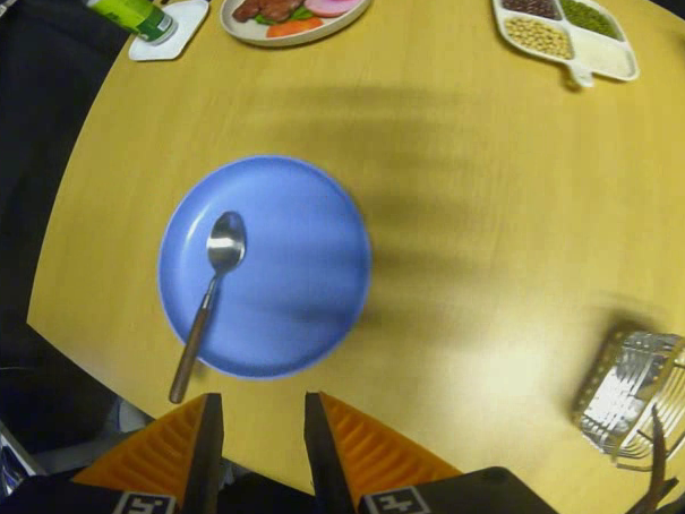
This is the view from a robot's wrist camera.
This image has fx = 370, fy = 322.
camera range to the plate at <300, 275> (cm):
30.9
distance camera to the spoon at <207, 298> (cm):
31.6
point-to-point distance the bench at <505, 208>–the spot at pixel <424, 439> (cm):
22.2
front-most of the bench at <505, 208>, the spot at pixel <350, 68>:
bench at <505, 208>
